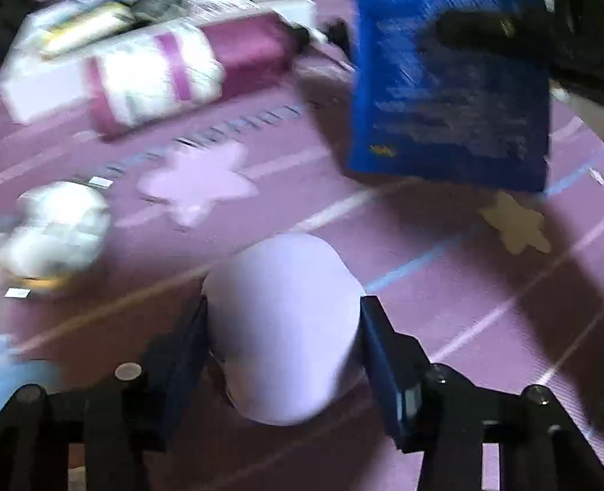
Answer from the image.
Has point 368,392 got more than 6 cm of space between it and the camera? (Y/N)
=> Y
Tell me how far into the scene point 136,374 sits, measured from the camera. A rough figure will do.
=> 7 cm.
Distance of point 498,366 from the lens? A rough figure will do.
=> Close to 13 cm.
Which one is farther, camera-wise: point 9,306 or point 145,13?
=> Point 145,13, by depth.
